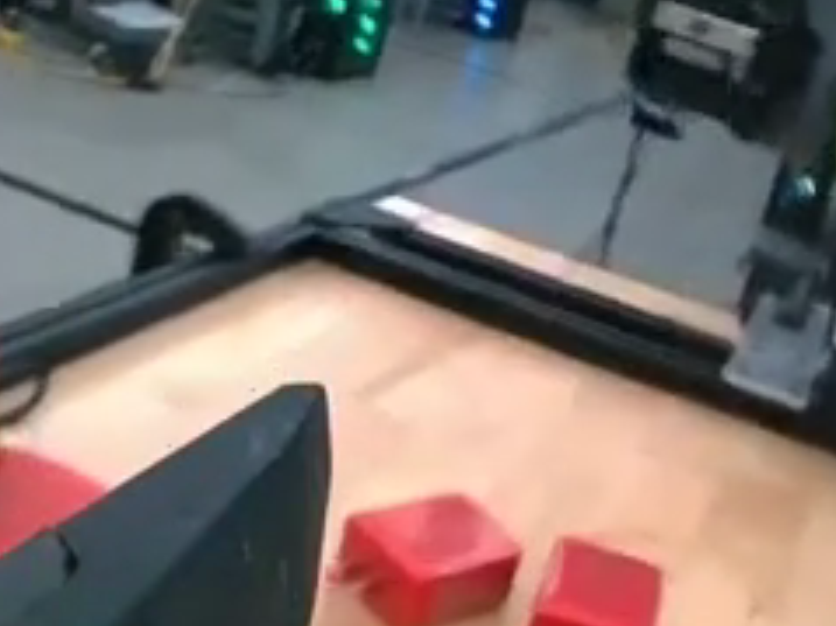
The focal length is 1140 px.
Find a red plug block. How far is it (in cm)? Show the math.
Position in the image: (424, 554)
Edge pixels: (346, 582), (517, 546)
Span in the image = √((517 - 346)² + (582 - 546)²) = 175 px
Real span ≈ 6.6 cm
Depth = focal length × real span / span in the image = 1140 × 6.6 / 175 = 43.0 cm
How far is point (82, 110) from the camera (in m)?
3.824
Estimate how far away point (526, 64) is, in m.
6.332
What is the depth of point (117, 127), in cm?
375.9
